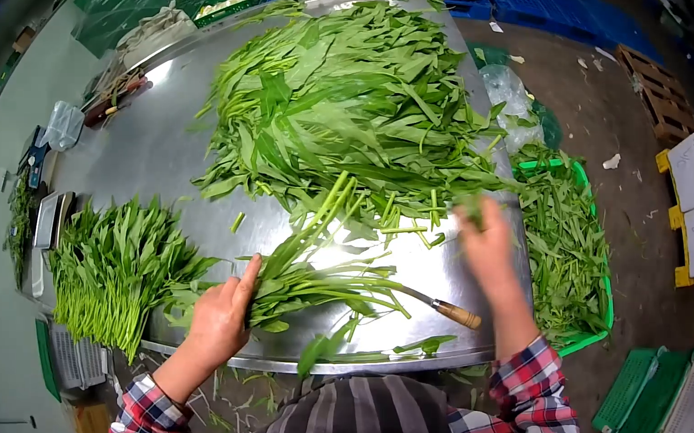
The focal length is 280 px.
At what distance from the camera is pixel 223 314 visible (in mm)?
283

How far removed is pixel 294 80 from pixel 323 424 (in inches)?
20.59

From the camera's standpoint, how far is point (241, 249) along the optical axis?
548 mm

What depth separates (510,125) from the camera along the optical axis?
0.830 meters

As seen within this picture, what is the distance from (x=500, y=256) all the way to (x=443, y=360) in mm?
216

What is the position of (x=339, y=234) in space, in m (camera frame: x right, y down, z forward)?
(-0.014, 0.033, 0.508)

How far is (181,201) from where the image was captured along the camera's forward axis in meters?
0.621

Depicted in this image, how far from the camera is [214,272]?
559 millimetres

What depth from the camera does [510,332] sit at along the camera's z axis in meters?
0.284

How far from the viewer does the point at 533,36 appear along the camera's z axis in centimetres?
155.4

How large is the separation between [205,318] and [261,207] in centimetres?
32.1

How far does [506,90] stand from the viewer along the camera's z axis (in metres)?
0.857

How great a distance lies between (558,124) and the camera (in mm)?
869

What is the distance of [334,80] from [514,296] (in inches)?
17.40

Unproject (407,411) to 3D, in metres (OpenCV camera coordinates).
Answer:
(0.059, 0.193, 0.223)

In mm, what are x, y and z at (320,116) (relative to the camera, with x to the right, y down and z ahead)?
(-45, -171, 455)

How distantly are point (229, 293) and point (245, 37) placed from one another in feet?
2.786
